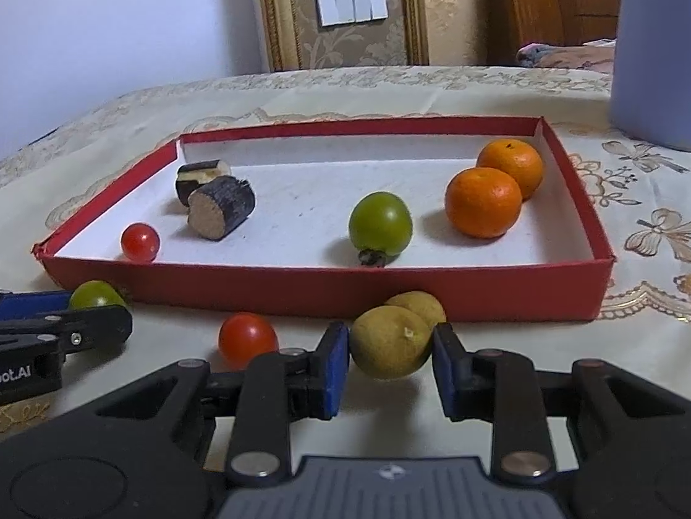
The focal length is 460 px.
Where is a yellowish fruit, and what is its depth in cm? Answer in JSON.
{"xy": [388, 339], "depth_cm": 13.5}
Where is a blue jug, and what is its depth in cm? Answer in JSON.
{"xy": [686, 74], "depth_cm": 33.3}
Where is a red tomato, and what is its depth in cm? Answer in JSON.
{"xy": [247, 336], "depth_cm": 17.5}
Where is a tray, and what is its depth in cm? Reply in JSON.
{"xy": [477, 289], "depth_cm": 18.8}
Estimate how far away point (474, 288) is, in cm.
18.9
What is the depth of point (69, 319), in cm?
15.4
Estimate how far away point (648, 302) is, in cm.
19.8
